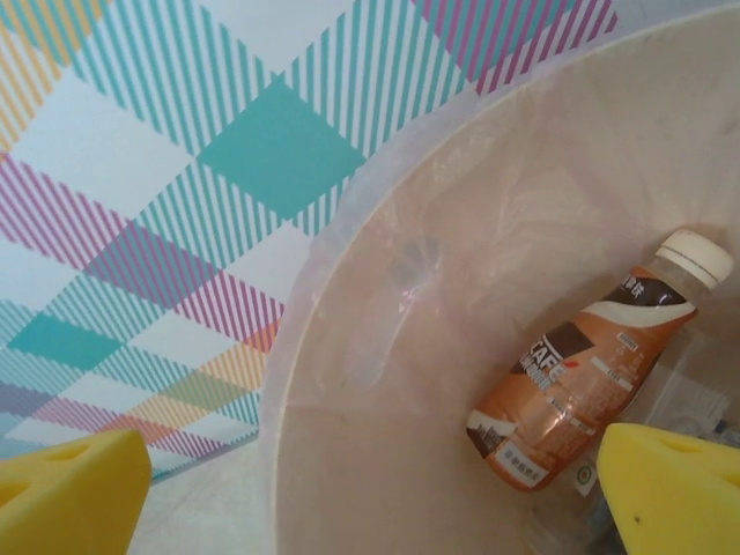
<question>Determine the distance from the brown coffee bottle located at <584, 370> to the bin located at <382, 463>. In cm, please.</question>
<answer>Roughly 11.6 cm.</answer>
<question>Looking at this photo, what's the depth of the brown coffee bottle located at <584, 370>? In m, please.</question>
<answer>Roughly 0.237 m.</answer>
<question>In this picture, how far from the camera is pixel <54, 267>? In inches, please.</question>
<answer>Roughly 15.6 in.</answer>
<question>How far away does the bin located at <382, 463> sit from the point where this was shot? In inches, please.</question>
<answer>Roughly 8.7 in.</answer>
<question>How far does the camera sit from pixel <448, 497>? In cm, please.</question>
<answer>Roughly 24.9 cm.</answer>
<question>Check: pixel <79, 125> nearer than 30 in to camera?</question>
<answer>Yes.</answer>
